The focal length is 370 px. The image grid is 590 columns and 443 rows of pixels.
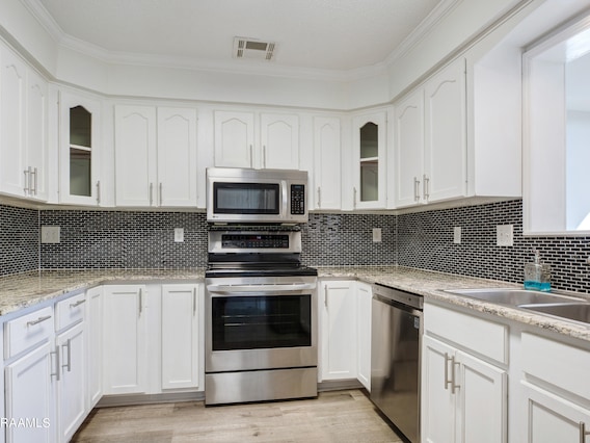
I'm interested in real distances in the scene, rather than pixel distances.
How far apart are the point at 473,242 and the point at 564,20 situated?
1269mm

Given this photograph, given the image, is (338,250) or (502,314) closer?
(502,314)

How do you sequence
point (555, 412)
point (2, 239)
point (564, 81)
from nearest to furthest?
point (555, 412) → point (564, 81) → point (2, 239)

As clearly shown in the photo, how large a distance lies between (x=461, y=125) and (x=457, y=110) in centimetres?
10

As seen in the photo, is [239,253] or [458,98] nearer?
[458,98]

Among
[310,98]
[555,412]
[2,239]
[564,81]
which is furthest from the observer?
[310,98]

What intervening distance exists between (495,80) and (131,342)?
2736 millimetres

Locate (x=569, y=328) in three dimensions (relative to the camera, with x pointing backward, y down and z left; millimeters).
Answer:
(-1094, 316, -815)

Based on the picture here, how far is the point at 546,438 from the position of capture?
119cm

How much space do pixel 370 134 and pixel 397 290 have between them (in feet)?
4.58

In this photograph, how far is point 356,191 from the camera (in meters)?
3.01

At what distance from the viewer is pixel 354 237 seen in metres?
3.31

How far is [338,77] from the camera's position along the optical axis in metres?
2.99

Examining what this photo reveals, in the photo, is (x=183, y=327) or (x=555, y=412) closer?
(x=555, y=412)

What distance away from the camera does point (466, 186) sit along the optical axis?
1997 mm

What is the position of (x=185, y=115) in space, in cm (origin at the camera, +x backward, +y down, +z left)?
(-282, -82, 85)

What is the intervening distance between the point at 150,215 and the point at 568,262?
281cm

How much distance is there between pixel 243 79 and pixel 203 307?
1.76m

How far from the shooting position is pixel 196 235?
3038 millimetres

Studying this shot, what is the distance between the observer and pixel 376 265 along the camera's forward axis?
10.9 feet

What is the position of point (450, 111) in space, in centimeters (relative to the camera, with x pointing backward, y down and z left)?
(-214, -64, -90)

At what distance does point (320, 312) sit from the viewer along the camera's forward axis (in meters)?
2.69

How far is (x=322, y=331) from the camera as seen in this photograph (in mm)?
2704
